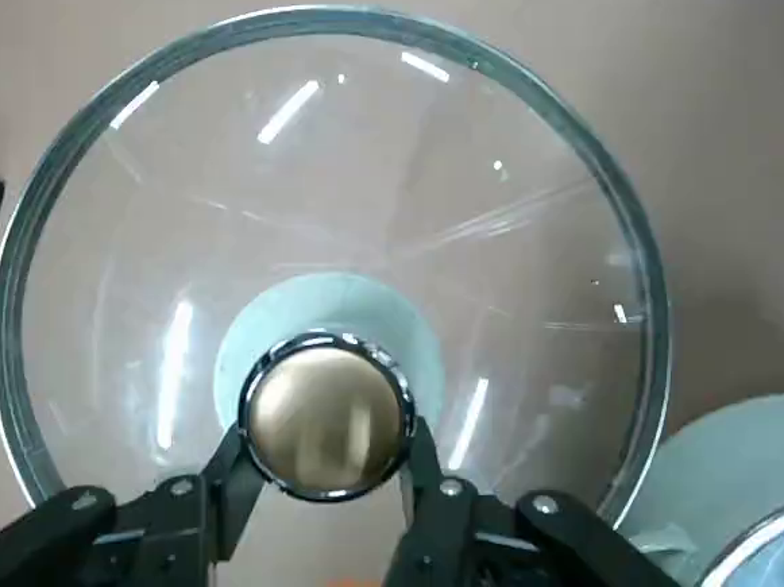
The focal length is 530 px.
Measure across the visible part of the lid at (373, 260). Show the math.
Physical span ≈ 20.8 cm
Endpoints: (2, 248), (661, 271)
Span in the image = √((661 − 2)² + (271 − 248)²) = 659 px
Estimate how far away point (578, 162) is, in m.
0.174
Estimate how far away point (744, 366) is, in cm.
36.7
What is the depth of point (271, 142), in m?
0.194
